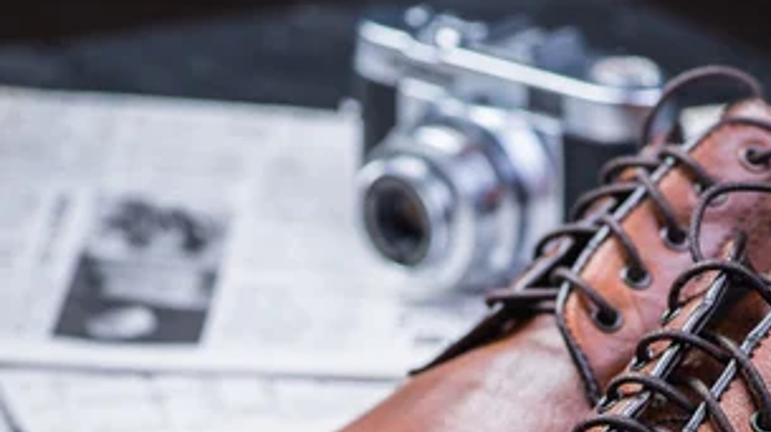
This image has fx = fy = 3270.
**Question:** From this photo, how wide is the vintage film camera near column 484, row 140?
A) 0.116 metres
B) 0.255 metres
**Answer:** A) 0.116 metres

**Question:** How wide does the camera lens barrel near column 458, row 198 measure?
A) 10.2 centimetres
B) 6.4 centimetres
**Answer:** B) 6.4 centimetres

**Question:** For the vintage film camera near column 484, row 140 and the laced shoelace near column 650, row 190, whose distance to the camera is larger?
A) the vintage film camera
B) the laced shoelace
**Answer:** A) the vintage film camera

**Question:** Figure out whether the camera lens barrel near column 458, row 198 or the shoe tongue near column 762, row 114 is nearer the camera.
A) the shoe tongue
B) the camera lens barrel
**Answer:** A) the shoe tongue

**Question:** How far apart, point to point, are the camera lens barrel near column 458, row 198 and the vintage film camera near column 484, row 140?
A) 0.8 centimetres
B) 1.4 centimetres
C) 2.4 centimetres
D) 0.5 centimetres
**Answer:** C) 2.4 centimetres

